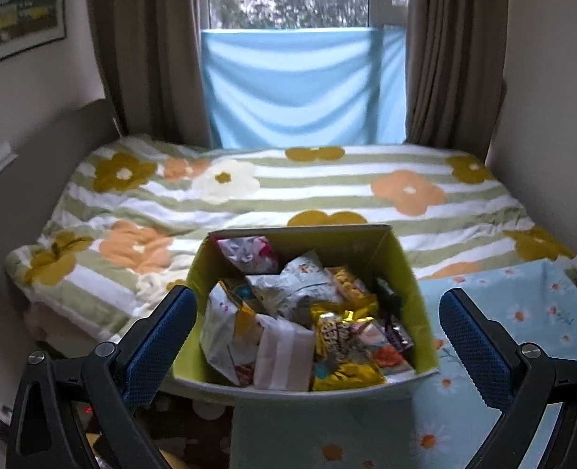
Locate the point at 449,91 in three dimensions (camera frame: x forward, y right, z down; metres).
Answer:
(1.164, 0.806, -0.717)

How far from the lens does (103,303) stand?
65.1 cm

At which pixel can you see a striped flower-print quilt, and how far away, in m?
(273, 196), 1.067 m

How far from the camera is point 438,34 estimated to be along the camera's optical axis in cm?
96.5

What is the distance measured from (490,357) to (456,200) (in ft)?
3.572

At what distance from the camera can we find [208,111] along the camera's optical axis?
1.457 meters

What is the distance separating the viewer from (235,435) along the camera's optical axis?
1.067 ft

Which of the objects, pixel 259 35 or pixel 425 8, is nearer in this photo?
pixel 425 8

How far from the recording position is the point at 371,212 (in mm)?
964

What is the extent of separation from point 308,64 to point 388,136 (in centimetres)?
63.1

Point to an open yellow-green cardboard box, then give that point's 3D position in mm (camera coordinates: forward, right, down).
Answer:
(395, 262), at (415, 160, 45)

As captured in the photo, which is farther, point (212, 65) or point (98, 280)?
point (212, 65)

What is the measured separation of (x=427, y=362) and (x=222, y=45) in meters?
1.568

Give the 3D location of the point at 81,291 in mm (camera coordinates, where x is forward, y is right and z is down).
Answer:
(628, -568, 168)

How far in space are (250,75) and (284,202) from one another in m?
0.812

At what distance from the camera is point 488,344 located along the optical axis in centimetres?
7.0

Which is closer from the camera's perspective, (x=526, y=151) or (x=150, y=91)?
(x=526, y=151)

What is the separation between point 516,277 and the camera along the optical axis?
47.2 centimetres

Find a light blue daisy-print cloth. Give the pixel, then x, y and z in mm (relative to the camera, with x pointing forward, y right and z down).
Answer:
(531, 309), at (404, 467, 164)

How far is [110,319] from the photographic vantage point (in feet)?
2.118
